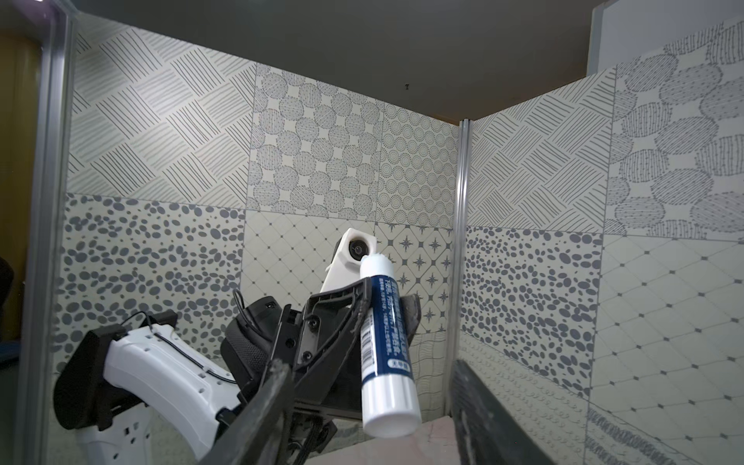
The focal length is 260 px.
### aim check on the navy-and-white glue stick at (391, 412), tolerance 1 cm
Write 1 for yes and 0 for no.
0

